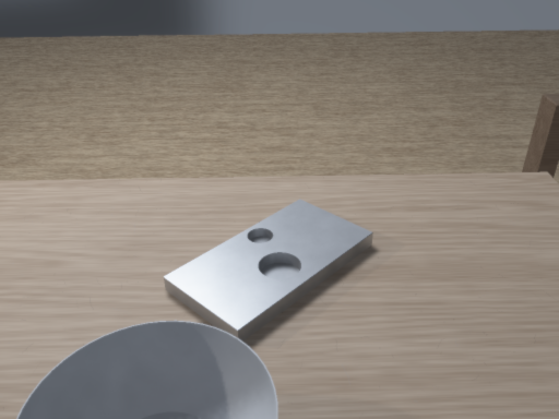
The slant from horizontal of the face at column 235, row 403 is 47°.
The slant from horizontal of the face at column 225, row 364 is 64°.
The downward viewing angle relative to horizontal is 32°.
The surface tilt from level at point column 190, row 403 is 38°.
